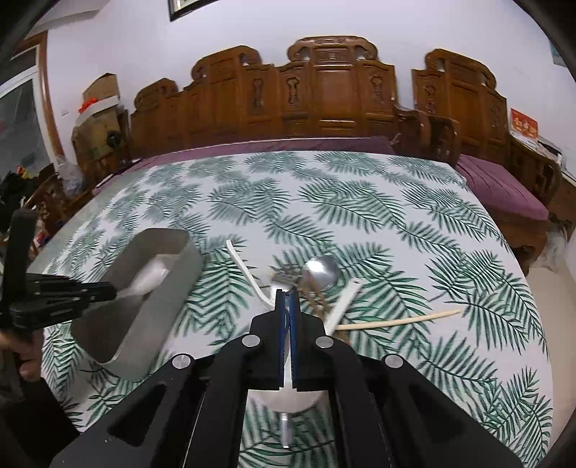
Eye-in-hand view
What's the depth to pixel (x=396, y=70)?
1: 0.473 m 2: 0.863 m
2: 0.863 m
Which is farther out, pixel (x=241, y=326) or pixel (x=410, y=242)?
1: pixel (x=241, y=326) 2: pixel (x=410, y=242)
2: pixel (x=410, y=242)
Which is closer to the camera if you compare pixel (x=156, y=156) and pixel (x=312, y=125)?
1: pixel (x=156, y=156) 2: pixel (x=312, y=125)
2: pixel (x=312, y=125)
